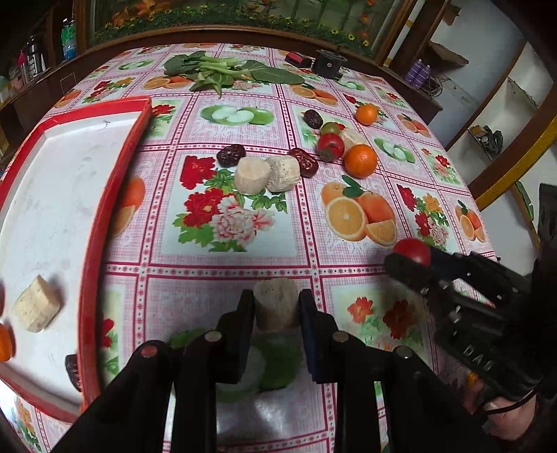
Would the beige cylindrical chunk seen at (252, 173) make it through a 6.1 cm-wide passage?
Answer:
Yes
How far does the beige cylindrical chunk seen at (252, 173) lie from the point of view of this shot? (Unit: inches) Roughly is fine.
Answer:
Maybe 6 in.
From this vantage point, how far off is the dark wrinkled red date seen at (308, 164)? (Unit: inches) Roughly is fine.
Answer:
That's 7 in.
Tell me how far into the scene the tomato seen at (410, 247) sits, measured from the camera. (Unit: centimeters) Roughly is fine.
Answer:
Its depth is about 13 cm.
